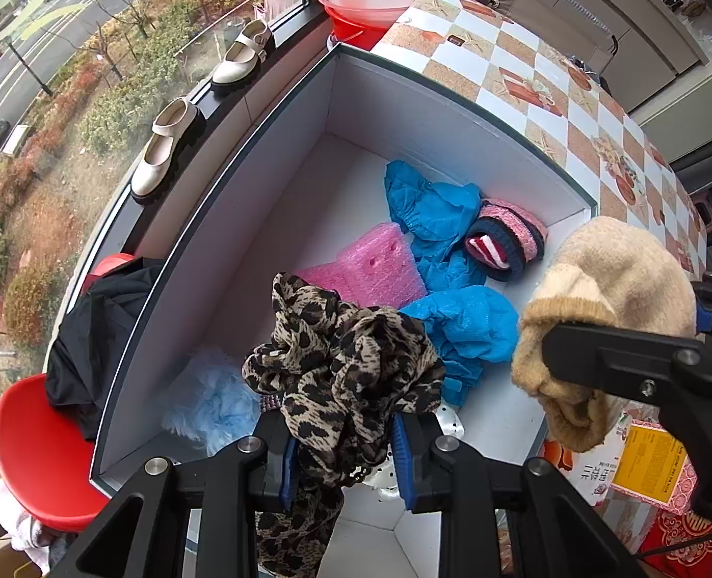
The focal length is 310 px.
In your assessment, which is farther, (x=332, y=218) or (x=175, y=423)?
(x=332, y=218)

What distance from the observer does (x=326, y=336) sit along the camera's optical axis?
9.7 centimetres

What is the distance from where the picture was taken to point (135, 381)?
11.9 centimetres

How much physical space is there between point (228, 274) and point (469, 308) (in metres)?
0.16

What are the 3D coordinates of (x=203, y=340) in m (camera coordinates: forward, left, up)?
(0.202, 0.108, -0.036)

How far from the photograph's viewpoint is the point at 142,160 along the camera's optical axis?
0.52m

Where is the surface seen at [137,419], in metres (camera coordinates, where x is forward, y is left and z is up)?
(0.132, 0.122, -0.071)

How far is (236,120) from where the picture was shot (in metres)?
0.73

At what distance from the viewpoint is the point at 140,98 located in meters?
1.28

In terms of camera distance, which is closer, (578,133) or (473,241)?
(473,241)

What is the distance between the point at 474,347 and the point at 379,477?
0.10 m

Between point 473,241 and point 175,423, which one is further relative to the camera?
point 473,241

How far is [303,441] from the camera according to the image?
7.8cm

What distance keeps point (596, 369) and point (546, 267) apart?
16.1cm

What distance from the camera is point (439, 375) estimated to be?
0.10 m

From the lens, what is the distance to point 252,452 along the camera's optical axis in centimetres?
7.0

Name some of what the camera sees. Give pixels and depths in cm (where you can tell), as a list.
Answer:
- red stool (39, 458)
- leopard-print scarf (340, 360): 8.8 cm
- white open box (304, 127): 18.8 cm

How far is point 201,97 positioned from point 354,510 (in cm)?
87.8
